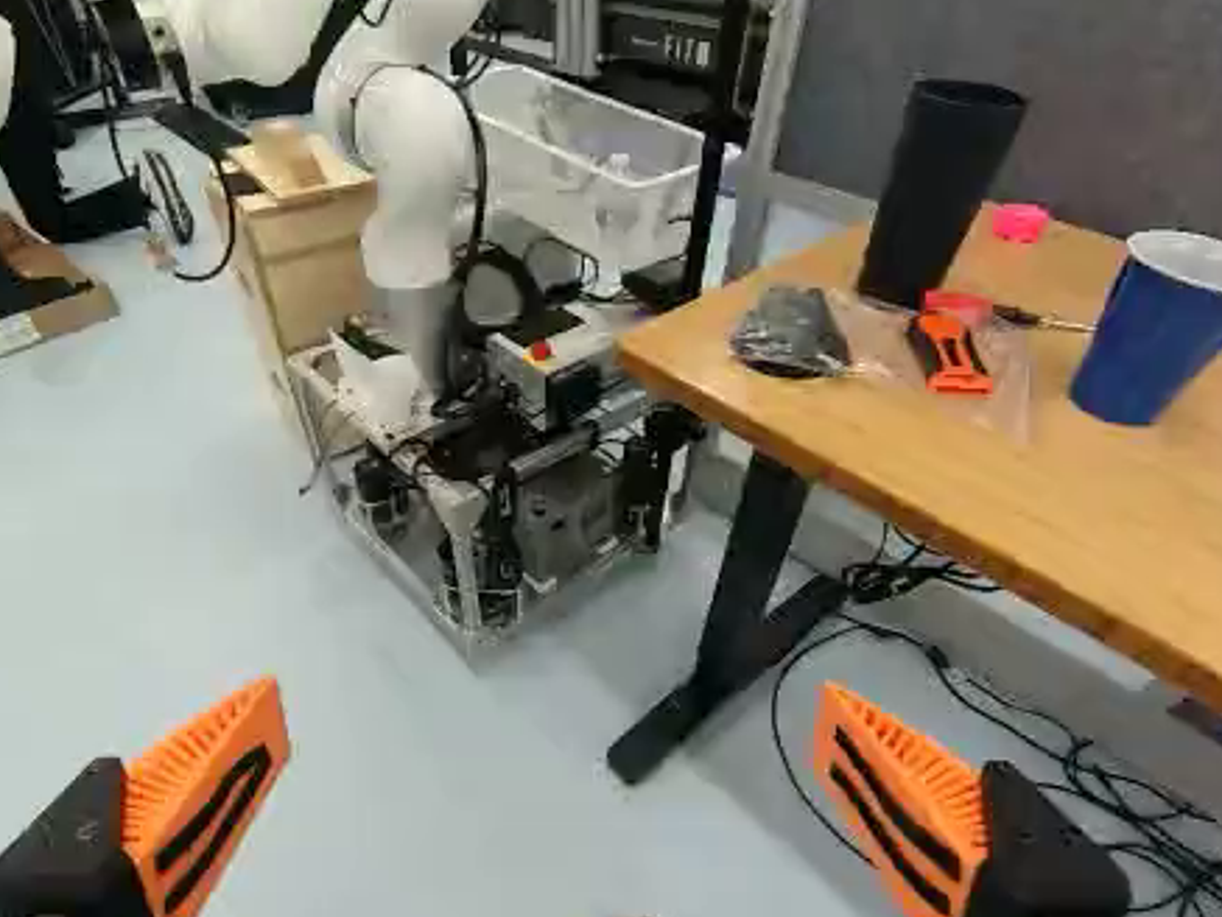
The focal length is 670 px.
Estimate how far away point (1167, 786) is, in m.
1.00
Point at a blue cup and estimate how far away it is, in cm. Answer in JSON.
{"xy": [1189, 289], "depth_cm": 40.8}
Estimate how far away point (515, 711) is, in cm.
110.2
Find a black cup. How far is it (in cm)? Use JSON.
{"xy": [960, 127], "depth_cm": 48.6}
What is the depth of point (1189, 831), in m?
0.96
